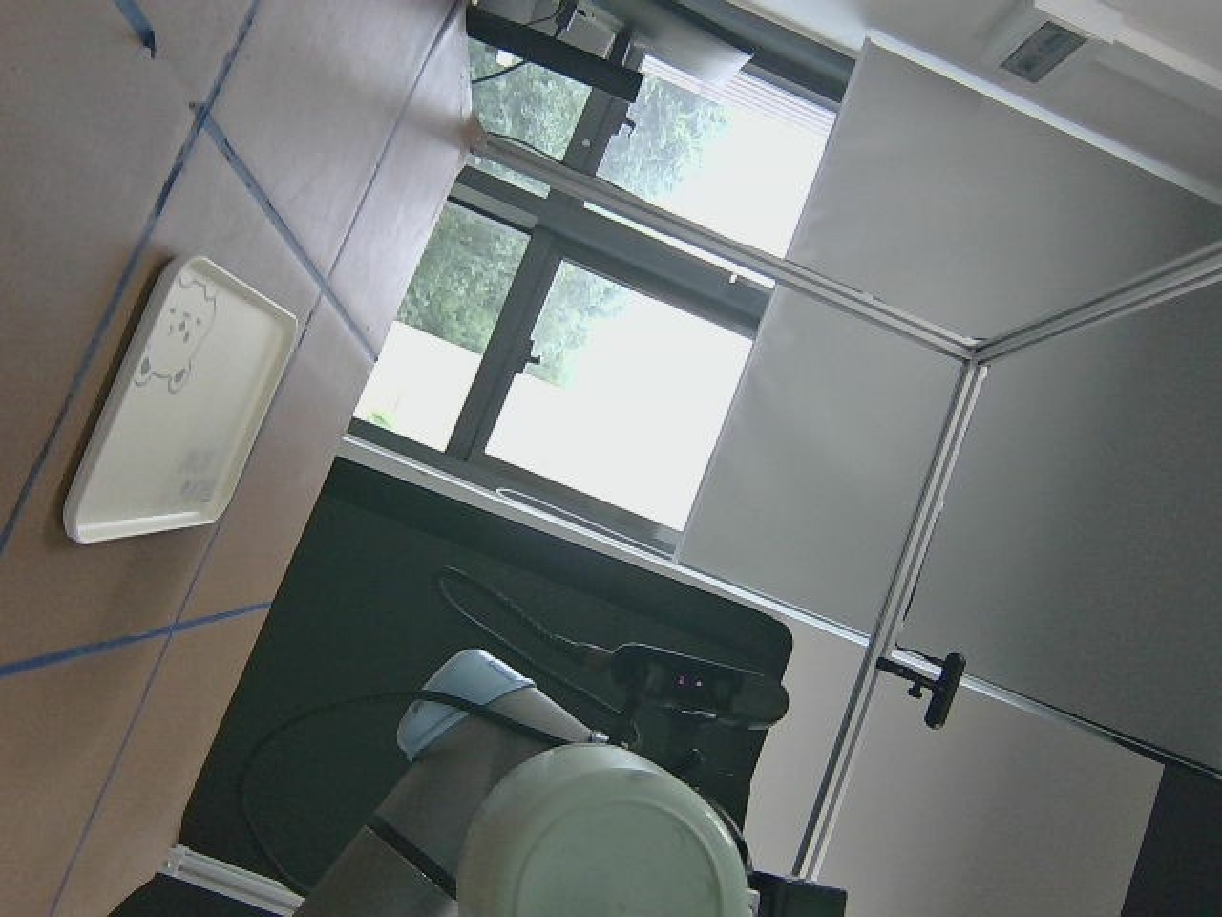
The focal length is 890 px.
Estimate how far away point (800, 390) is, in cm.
250.4
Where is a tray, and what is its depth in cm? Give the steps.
Location: (205, 362)
Opposite edges: (133, 535), (239, 281)
Apparent size = sqrt((239 - 133)^2 + (535 - 281)^2) = 275 px
True size: about 22.5 cm
Depth = focal length * true size / apparent size = 890 * 22.5 / 275 = 72.8 cm
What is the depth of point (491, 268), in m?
2.749
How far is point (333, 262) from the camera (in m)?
0.987
